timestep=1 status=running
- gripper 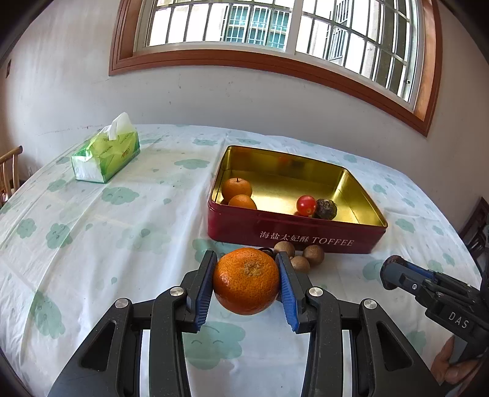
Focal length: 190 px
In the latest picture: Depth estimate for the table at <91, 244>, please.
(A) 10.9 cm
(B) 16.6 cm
B
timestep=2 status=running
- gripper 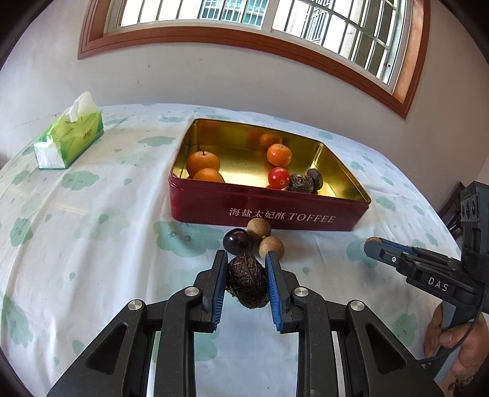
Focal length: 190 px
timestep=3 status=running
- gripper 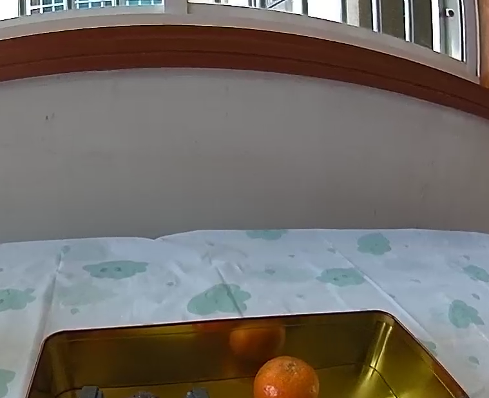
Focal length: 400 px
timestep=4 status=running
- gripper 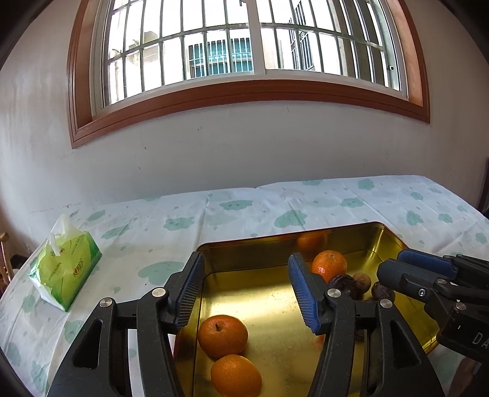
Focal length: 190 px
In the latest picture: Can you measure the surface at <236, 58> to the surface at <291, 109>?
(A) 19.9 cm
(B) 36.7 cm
B
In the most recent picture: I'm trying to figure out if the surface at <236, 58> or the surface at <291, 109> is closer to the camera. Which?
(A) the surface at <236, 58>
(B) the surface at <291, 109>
B
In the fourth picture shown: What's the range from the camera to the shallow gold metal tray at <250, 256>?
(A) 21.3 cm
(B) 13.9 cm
A
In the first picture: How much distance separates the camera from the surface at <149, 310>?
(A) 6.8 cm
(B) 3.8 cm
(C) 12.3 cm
A
